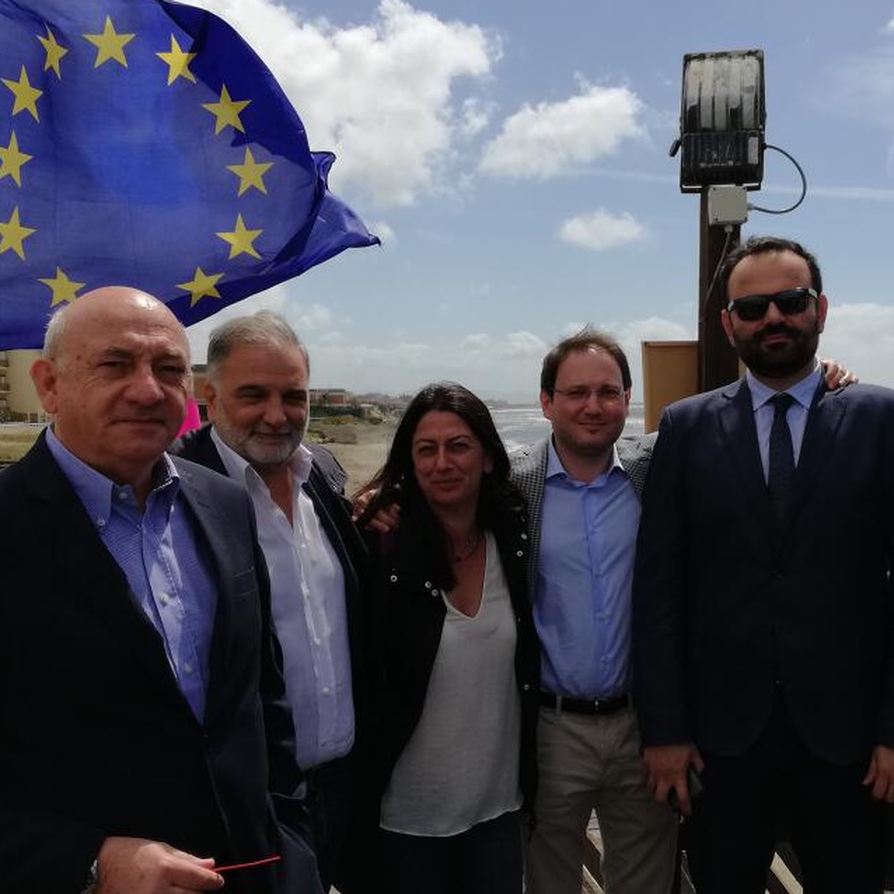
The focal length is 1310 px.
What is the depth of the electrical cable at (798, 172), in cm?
369.0
